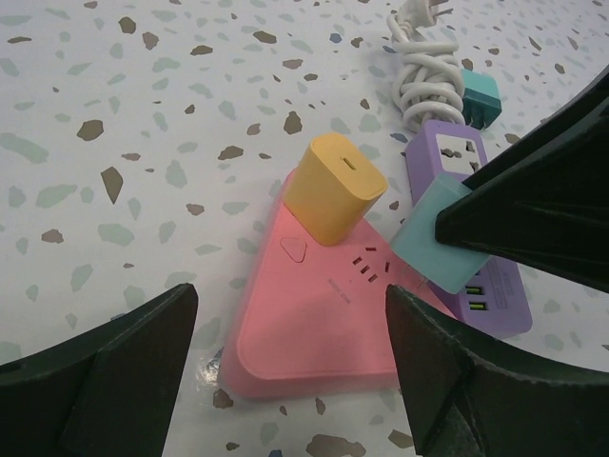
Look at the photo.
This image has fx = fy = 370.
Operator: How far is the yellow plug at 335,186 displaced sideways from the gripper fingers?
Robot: right 0.020 m
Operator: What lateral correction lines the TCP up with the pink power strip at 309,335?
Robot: right 0.008 m
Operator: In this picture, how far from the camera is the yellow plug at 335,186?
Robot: 0.176 m
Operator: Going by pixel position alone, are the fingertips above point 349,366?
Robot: yes
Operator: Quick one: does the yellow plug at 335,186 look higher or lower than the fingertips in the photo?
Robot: higher
